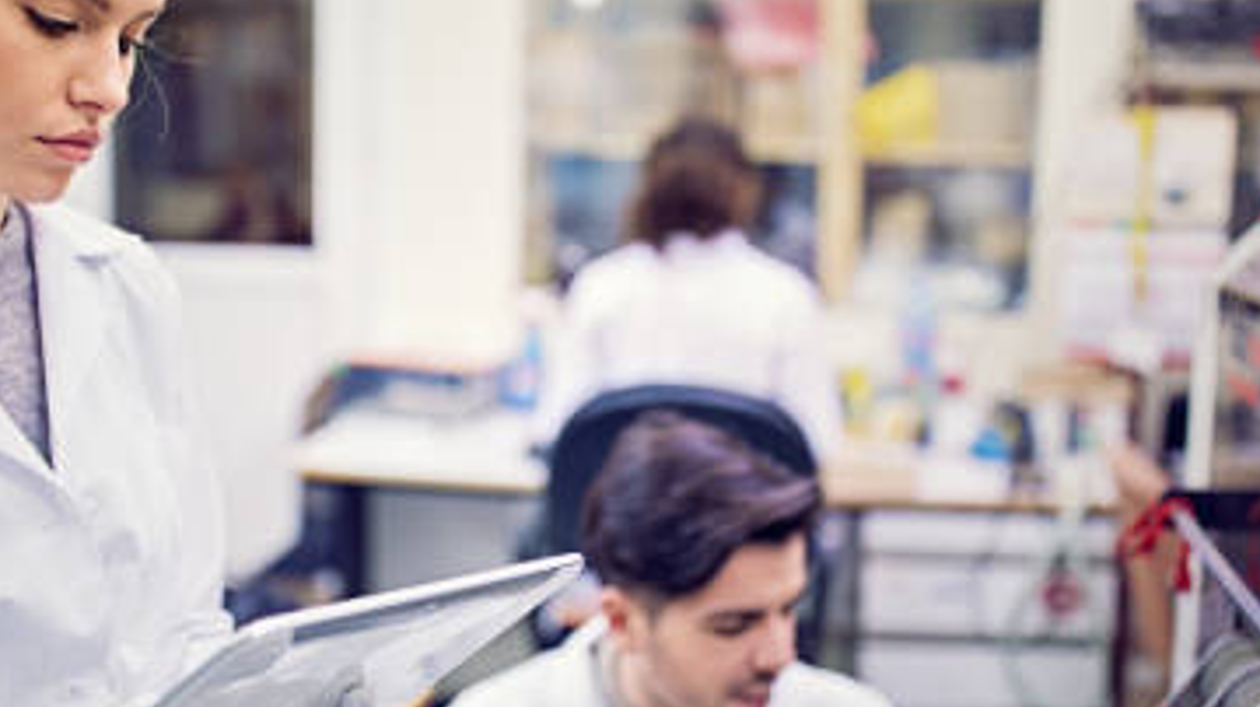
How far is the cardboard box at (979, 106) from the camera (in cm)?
384.4
